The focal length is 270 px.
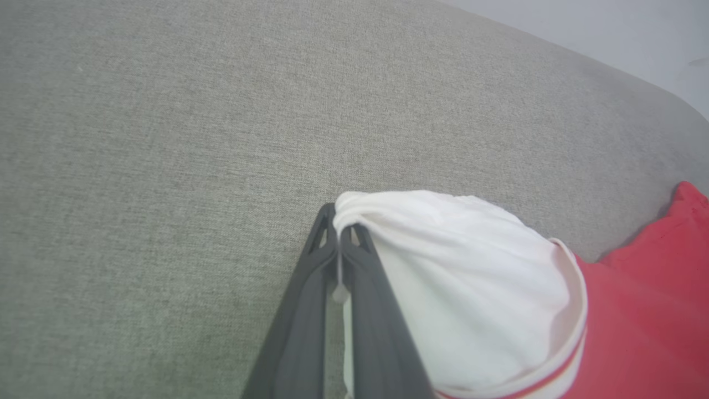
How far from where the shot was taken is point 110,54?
0.176 m

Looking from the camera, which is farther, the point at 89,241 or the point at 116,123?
the point at 116,123

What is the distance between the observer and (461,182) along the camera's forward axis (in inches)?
7.68

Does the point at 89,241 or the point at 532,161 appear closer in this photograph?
the point at 89,241

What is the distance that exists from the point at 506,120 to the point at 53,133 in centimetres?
31.8

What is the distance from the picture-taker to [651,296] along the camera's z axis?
0.188 metres

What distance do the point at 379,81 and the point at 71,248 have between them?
8.61 inches

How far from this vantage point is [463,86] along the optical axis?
0.247 meters

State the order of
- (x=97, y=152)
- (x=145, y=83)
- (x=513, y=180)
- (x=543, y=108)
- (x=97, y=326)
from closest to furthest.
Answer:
1. (x=97, y=326)
2. (x=97, y=152)
3. (x=145, y=83)
4. (x=513, y=180)
5. (x=543, y=108)

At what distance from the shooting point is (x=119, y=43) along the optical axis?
18.2cm

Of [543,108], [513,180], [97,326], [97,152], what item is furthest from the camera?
[543,108]

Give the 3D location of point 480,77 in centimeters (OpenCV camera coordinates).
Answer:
(12.3, -10.9, 26.1)

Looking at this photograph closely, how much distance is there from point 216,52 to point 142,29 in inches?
2.25

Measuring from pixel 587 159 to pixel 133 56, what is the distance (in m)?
0.376

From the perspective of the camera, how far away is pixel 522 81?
0.911ft

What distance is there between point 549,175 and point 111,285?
29.6 centimetres

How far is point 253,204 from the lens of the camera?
152 millimetres

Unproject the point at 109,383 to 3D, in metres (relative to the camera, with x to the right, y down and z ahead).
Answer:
(-0.104, 0.082, 0.109)

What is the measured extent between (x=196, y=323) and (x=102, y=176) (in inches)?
3.64

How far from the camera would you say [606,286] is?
182 mm

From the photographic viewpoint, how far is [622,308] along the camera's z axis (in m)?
0.178

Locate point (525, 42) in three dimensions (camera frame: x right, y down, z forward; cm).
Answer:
(21.1, -18.1, 32.6)

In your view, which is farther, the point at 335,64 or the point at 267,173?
the point at 335,64
